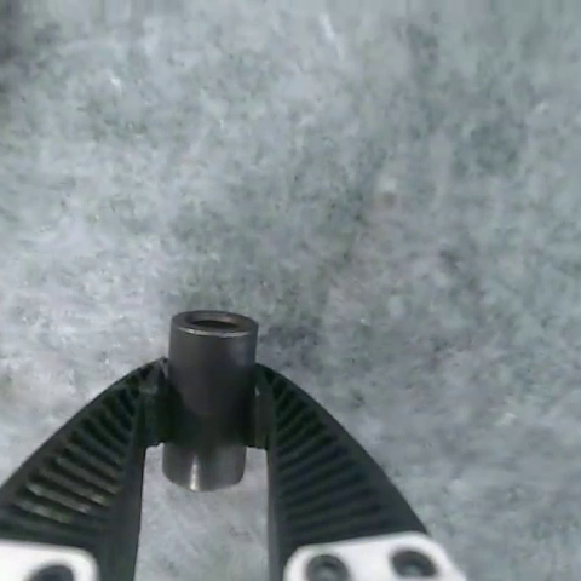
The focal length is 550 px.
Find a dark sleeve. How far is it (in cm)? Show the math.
Location: (211, 407)
Endpoints: (207, 489), (214, 310)
Size in pixels = sqrt((214 - 207)^2 + (489 - 310)^2) = 179 px
True size: about 3.8 cm
Distance = focal length * true size / size in pixels = 550 * 3.8 / 179 = 11.7 cm
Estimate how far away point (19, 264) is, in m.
0.132
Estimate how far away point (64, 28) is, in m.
0.122
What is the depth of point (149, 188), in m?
0.128
